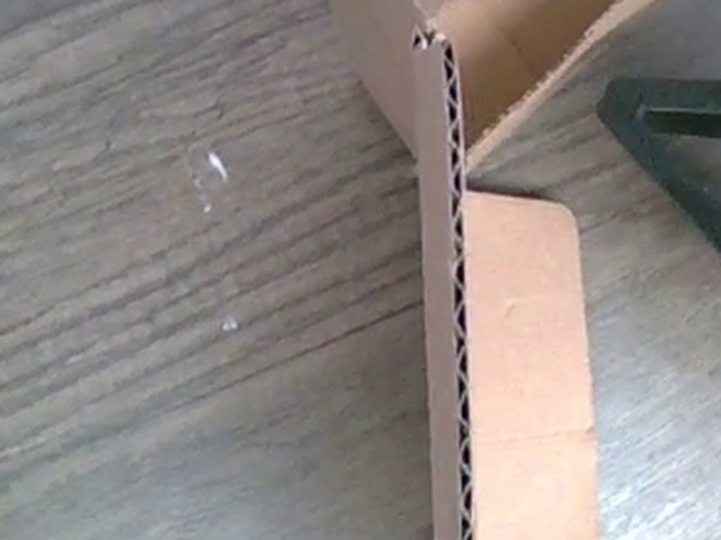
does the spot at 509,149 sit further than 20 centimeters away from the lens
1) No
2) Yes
2
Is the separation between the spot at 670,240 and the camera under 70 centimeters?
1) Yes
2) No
1
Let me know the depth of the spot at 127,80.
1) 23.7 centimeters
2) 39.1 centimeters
2
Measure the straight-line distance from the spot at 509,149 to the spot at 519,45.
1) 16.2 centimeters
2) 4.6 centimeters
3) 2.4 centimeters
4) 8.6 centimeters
2
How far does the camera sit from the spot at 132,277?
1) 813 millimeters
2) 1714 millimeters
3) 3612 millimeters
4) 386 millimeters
4
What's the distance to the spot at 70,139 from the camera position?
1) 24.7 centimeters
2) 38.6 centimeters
2
